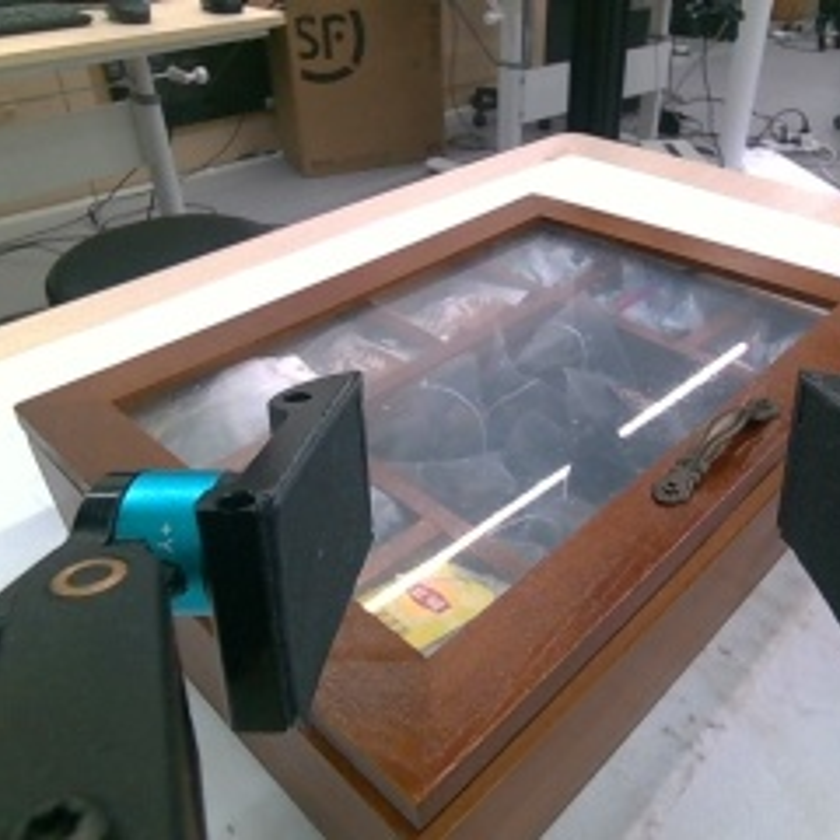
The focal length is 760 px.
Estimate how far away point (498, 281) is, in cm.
33.9
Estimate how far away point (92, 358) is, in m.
0.38
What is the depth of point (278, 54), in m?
2.42
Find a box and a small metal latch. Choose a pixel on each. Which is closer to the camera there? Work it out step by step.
Box: at (355, 47), depth ≈ 244.1 cm
Small metal latch: at (673, 491), depth ≈ 21.4 cm
Depths: 21.4 < 244.1
Answer: small metal latch
